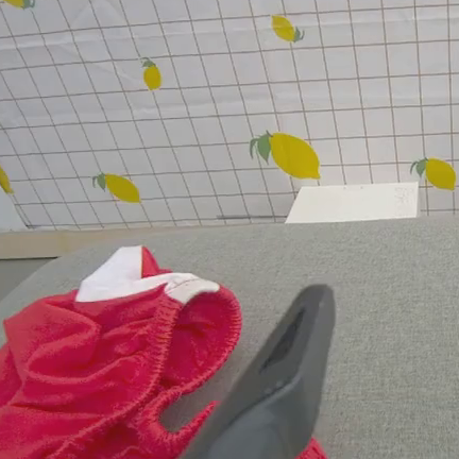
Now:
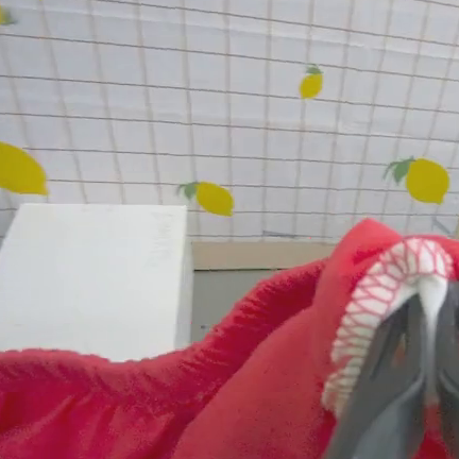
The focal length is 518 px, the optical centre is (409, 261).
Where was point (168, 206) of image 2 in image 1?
[404, 183]
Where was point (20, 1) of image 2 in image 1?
[305, 20]
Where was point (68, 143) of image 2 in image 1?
[333, 132]
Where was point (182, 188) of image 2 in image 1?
[415, 166]
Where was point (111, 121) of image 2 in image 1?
[362, 110]
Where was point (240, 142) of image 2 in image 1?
out of view
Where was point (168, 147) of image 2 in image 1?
[403, 128]
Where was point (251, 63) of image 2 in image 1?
out of view
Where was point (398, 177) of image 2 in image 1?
out of view
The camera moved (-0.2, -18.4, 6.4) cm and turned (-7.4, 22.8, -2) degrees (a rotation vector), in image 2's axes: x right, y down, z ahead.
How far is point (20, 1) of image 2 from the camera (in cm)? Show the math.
In image 1: (305, 20)
Lens distortion: too large to triangulate
Estimated depth ≈ 54.6 cm
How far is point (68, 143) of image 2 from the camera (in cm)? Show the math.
In image 1: (333, 132)
Lens distortion: small
Corrected for the turn = (333, 132) rotated by (7.4, -22.8, 2) degrees = (93, 23)
Disparity in y = 23 − 143 = -120 px
Pixels from centre = 23 − 261 = -238 px
Depth = (focal length × move down − pixels from centre × move ahead) ÷ disparity = (518 × (-18.4) − (-238) × 6.4) ÷ (-120) = (-9531.2 − (-1523.2)) ÷ (-120) = -8008 ÷ (-120) = 66.7 cm
